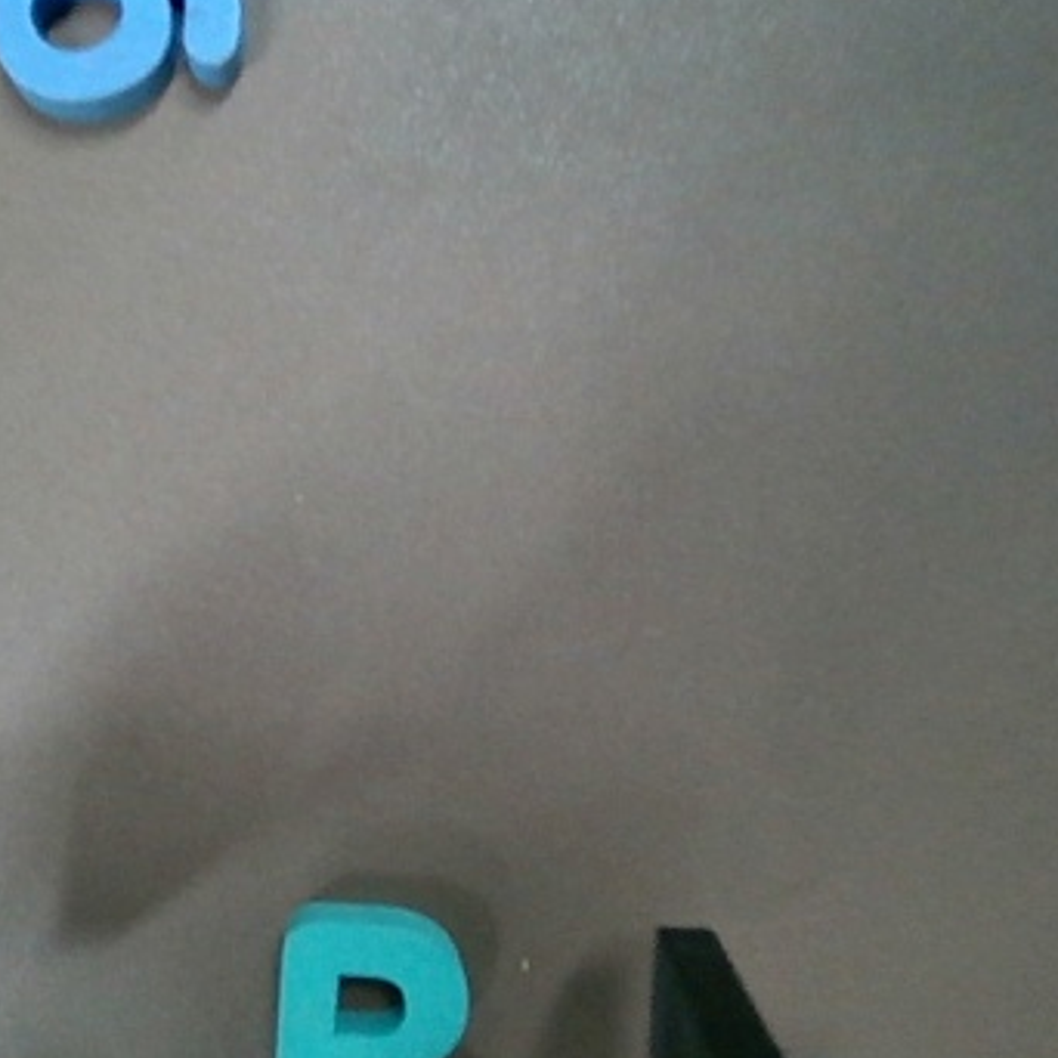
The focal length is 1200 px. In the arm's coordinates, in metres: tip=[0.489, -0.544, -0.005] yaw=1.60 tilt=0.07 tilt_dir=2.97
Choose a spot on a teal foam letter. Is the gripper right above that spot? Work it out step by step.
Teal foam letter: at (360, 1056)
Going straight down, the gripper lands at: (318, 989)
Gap right in the image ~ 0.006 m
Gap up in the image ~ -0.007 m
Image right, in the arm's axes = (cos(yaw), sin(yaw)) = (cos(1.60), sin(1.60)) = (-0.029, 1.000)
Image up, in the arm's axes = (-sin(yaw), cos(yaw)) = (-1.000, -0.029)
Move = gap right * image right + gap up * image up = 0.006 * (-0.029, 1.000) + (-0.007) * (-1.000, -0.029) = (0.007, 0.006) m
Goal = tip + move = (0.489, -0.544) + (0.007, 0.006) = (0.496, -0.538) m
Length of the move = sqrt(0.007**2 + 0.006**2) = 0.009 m
Lined up (within 0.02 m)? 0.009 < 0.02, so yes
